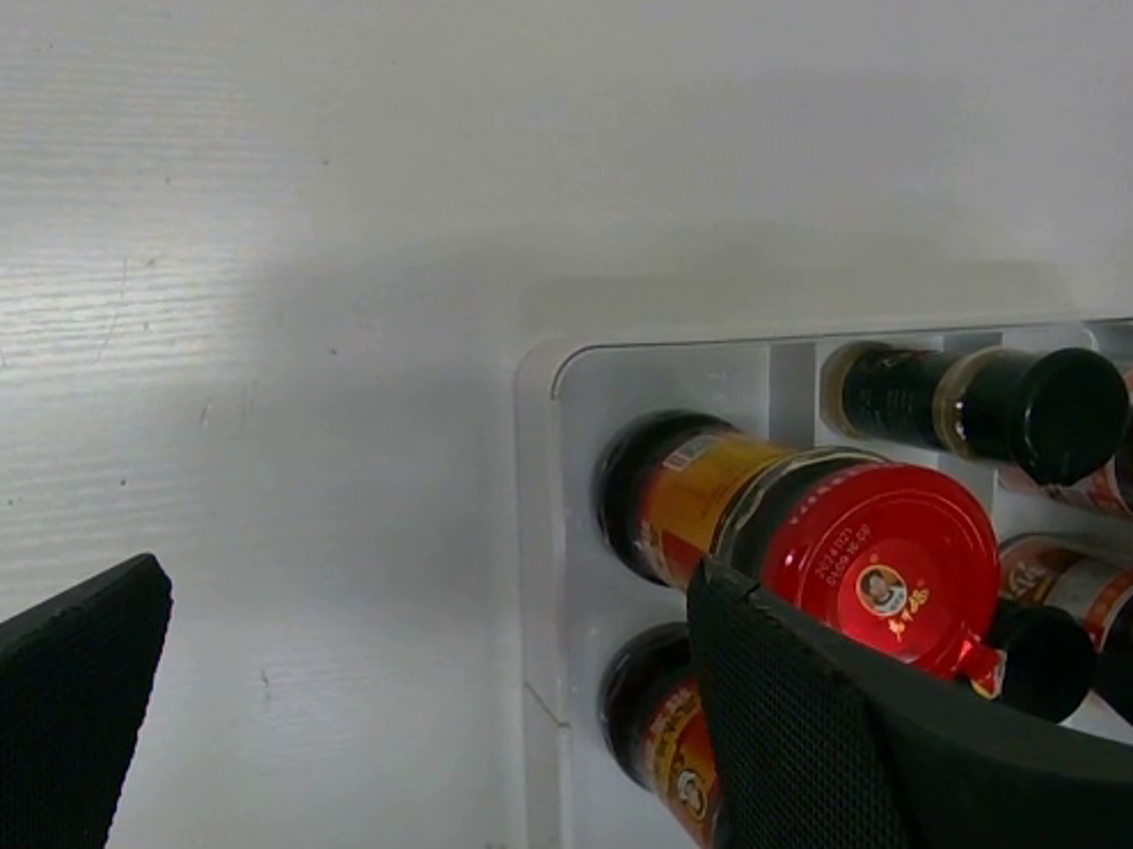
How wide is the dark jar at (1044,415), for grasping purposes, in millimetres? 35 mm.
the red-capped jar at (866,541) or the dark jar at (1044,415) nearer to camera The red-capped jar.
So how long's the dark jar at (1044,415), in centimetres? 10.7 cm.
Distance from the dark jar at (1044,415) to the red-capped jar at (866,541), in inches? 3.6 in.
